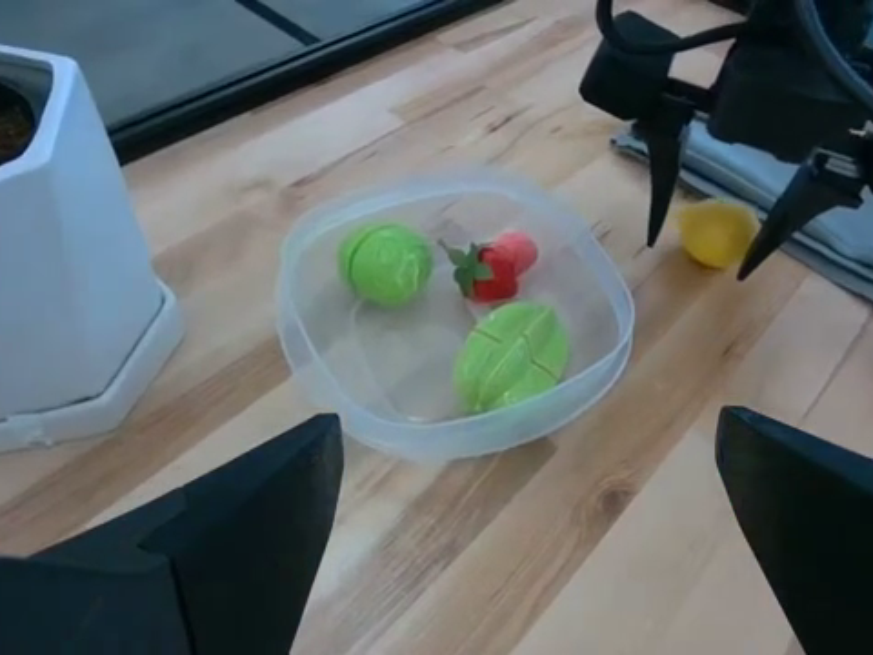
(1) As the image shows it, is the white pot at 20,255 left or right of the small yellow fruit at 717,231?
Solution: left
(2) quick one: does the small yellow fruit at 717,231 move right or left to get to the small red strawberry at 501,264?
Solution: left
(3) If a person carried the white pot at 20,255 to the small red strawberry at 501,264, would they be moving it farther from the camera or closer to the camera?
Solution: farther
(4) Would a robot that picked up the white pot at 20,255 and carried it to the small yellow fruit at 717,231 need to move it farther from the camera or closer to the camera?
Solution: farther
